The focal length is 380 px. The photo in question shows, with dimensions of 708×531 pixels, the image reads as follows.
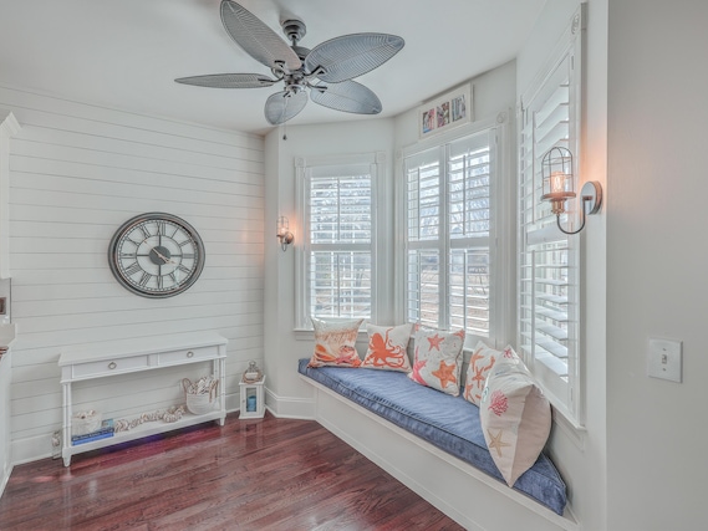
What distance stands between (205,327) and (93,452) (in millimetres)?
1220

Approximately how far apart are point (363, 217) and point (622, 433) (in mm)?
2480

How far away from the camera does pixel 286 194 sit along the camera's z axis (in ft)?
11.5

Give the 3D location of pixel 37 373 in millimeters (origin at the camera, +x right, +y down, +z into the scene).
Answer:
(-2331, 797, 2731)

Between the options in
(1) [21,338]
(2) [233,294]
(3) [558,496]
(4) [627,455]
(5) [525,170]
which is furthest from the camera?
(2) [233,294]

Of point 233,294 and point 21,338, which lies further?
point 233,294

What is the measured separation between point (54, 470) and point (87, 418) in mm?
359

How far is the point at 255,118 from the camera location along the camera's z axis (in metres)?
3.31

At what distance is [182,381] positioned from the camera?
10.9 feet

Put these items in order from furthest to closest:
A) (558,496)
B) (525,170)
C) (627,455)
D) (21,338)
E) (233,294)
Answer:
1. (233,294)
2. (21,338)
3. (525,170)
4. (558,496)
5. (627,455)

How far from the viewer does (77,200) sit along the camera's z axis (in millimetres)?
2868

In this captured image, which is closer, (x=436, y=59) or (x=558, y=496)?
(x=558, y=496)

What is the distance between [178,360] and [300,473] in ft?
4.40

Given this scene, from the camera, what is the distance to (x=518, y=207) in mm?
2395

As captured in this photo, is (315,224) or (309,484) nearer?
(309,484)

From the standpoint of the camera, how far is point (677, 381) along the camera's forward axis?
1.17 m

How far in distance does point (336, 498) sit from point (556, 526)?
1225 mm

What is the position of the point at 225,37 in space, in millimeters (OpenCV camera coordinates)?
(-723, -1279, 2107)

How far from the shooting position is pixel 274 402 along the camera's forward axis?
359cm

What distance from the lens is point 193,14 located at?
1.90m

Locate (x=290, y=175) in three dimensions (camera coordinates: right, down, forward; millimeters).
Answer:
(-598, -837, 3518)

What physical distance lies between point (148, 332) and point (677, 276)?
3449mm

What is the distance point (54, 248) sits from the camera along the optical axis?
2.78 meters
